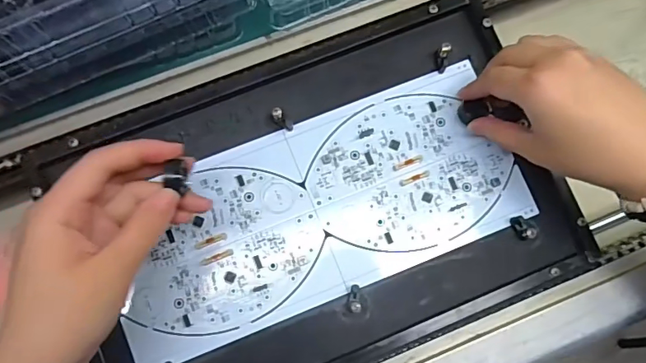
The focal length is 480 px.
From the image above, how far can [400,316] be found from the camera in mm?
347

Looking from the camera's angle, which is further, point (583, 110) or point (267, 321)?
point (267, 321)

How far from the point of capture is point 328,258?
35.3cm

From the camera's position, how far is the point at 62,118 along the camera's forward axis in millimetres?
359

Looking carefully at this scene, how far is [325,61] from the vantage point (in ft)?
1.245

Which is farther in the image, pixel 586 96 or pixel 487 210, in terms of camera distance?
pixel 487 210

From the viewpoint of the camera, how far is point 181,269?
1.142 feet

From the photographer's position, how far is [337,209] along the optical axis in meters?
0.361

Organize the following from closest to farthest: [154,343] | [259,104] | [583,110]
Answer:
[583,110] → [154,343] → [259,104]

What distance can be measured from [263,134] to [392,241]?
0.421 feet

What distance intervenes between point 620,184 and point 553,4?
1.071 ft

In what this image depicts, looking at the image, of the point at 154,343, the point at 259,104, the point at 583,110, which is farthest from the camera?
the point at 259,104

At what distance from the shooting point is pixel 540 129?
0.975 ft

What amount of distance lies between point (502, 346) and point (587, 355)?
0.984 m

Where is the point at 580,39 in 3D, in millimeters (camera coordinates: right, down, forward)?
(277, -152, 523)

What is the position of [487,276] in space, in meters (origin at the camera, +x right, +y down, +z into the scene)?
(0.123, 0.072, 0.352)

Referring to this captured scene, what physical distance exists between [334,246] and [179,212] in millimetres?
124

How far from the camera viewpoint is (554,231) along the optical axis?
1.183 feet

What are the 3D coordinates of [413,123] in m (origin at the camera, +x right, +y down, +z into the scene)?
(0.071, -0.045, 0.377)

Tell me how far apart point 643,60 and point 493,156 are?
266mm

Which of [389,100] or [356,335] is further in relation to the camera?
[389,100]

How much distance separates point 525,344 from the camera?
33.5 centimetres

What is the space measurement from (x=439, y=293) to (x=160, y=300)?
0.671 feet
